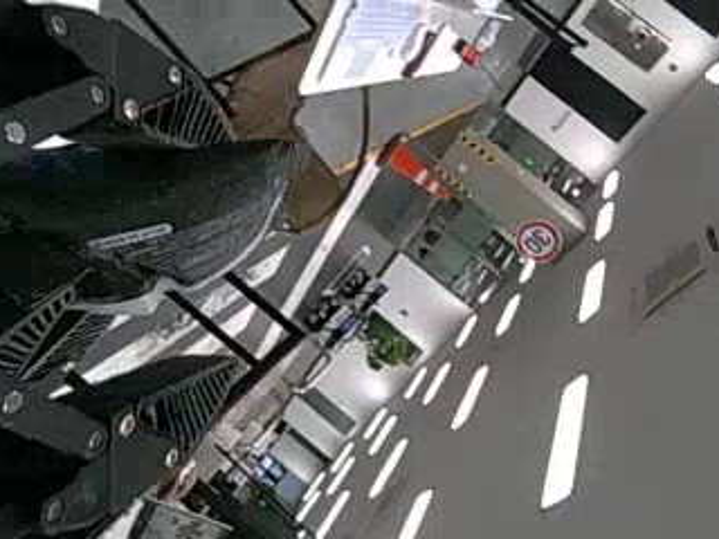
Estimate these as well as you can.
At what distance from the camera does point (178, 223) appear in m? 0.16 m
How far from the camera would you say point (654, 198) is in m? 5.53 m
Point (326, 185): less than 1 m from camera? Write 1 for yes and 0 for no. 0
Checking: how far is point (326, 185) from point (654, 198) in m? 5.15 m
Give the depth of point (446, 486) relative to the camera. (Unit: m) 5.14 m
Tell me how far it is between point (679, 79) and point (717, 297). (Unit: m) 6.22 m
